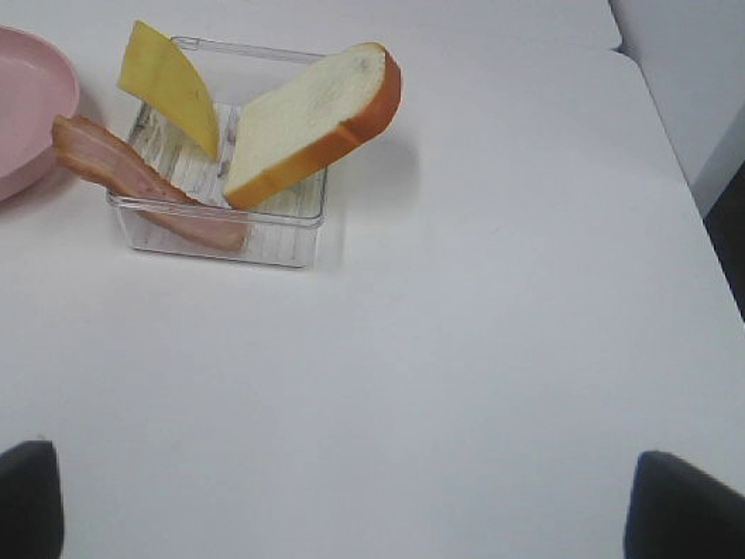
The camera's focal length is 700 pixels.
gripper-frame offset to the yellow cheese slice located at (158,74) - left 124 millimeters, up 52 millimeters and forward 420 millimeters
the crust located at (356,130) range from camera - 429 millimeters
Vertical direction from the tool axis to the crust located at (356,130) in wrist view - up
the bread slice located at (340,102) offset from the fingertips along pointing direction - 361 millimeters
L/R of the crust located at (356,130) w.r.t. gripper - right
